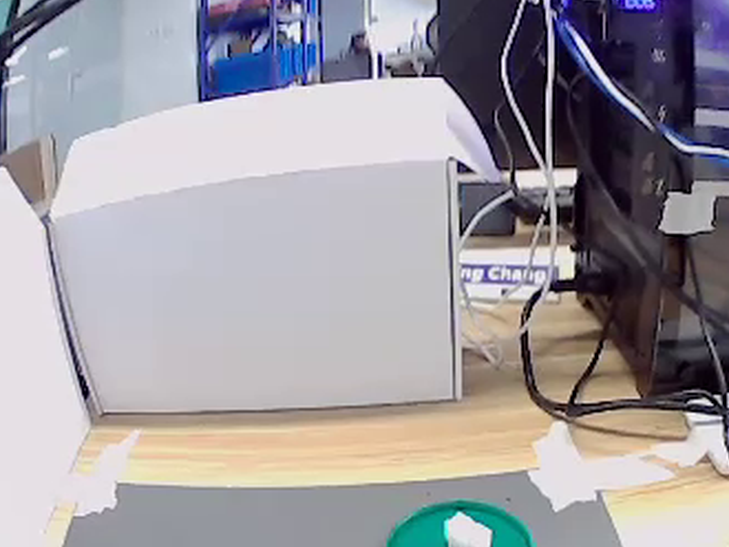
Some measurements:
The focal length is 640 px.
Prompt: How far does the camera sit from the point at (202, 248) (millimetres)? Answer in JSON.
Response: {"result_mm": 438}

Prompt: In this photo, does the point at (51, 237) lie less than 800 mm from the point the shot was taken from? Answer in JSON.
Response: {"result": true}

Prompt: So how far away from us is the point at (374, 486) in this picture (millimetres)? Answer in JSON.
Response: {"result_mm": 404}

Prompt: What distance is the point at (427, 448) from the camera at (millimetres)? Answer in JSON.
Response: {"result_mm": 434}

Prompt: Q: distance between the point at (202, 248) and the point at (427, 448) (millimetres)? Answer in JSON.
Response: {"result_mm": 219}

